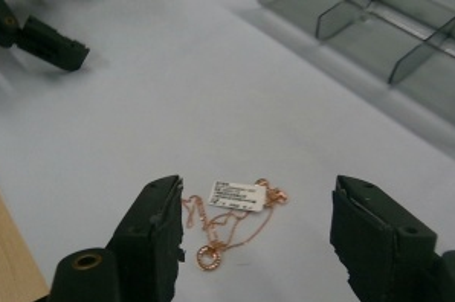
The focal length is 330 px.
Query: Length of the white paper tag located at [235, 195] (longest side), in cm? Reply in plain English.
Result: It comes to about 3 cm.
